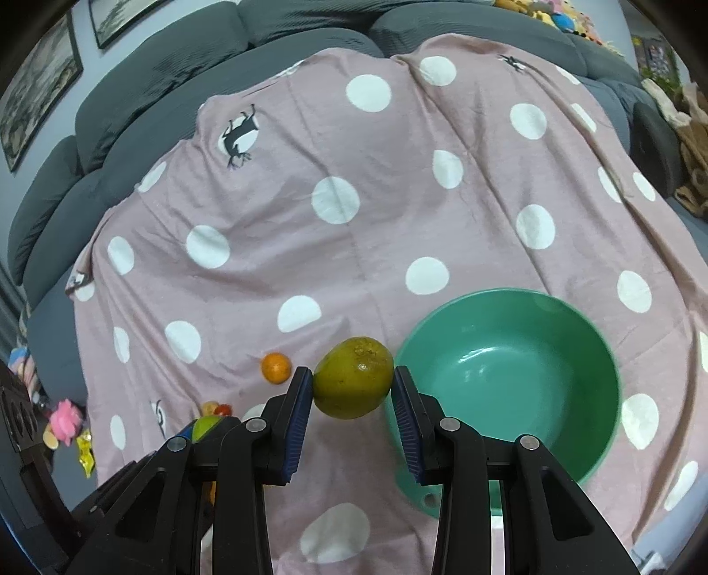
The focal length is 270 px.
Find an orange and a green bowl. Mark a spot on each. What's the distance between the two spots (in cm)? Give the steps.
Orange: at (276, 368), depth ≈ 33.9 cm
Green bowl: at (509, 362), depth ≈ 26.0 cm
Offset in the image plane ≈ 27.2 cm
Depth offset = 33.9 - 26.0 = 7.9 cm
Total distance = √(offset in the image plane² + depth offset²) = √(27.2² + 7.9²) = 28.3 cm
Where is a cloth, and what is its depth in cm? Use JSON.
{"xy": [332, 200], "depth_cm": 36.5}
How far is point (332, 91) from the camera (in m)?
0.304
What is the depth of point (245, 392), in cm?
36.4
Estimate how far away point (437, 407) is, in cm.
8.9
